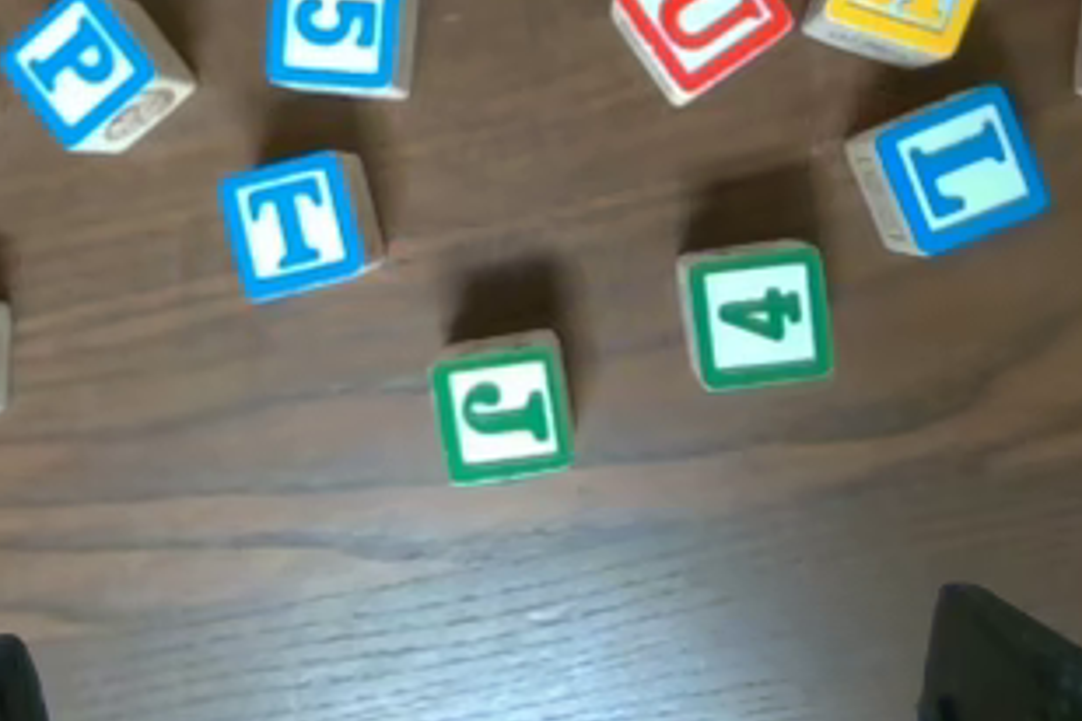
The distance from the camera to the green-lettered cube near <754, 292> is 0.259 m.
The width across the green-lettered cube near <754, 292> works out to 0.031 m.
